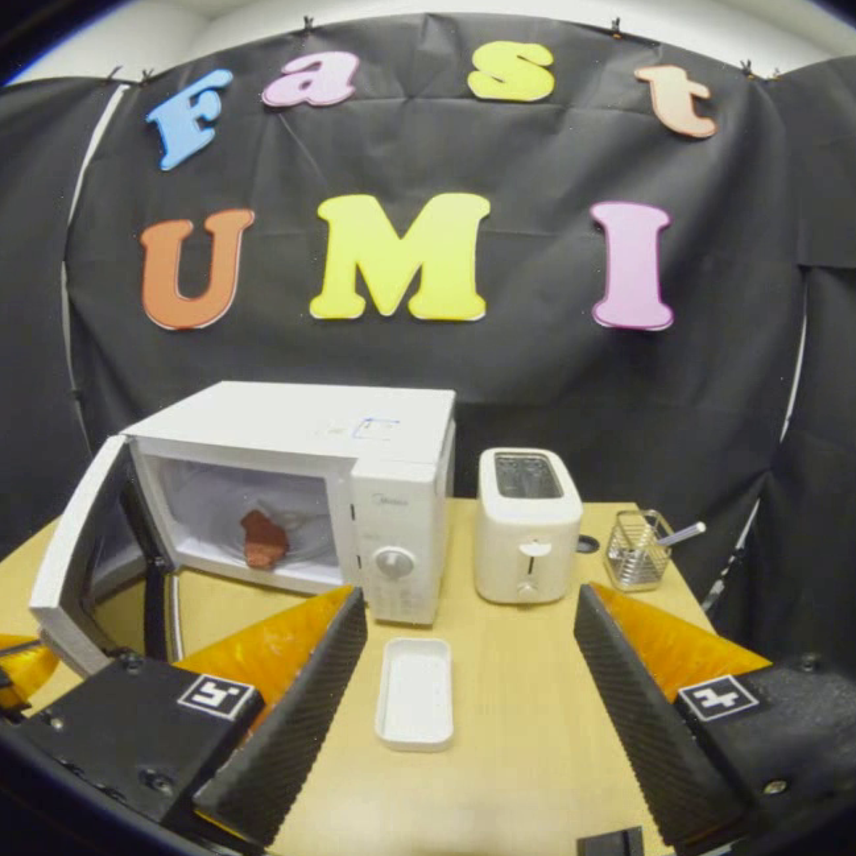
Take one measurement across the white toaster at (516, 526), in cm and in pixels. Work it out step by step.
Physical size ≈ 12.8 cm
Endpoints: (476, 524), (580, 531)
Size in pixels = √((580 - 476)² + (531 - 524)²) = 104 px
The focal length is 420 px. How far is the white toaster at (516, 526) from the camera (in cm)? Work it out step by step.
Distance = focal length × physical size / size in pixels = 420 × 12.8 / 104 = 51.7 cm
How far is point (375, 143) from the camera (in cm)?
70.8
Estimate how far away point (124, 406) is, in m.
0.86
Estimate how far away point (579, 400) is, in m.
0.85
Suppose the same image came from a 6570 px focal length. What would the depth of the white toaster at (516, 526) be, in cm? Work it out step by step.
Distance = focal length × physical size / size in pixels = 6570 × 12.8 / 104 = 808.6 cm
